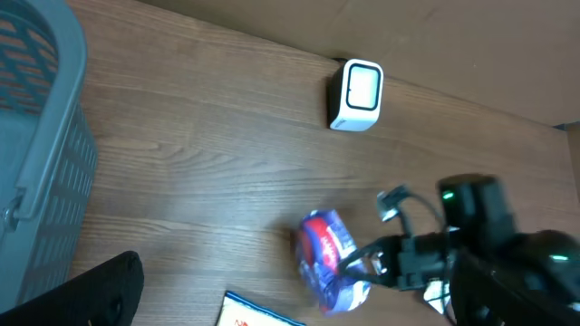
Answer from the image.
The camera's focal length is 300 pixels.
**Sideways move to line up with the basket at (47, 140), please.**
It comes to 16.8 centimeters to the left.

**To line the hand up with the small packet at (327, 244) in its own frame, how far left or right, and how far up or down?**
It's 5.2 centimeters to the right and 21.9 centimeters down in the gripper's frame.

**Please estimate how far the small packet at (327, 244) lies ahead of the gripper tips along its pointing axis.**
25.8 centimeters more.

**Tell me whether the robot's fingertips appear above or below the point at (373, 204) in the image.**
The robot's fingertips appear below the point at (373, 204) in the image.

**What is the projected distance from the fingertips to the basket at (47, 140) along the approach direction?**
11.6 centimeters forward.

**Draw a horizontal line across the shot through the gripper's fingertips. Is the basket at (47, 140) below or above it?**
The basket at (47, 140) appears above the gripper's fingertips in the shot.

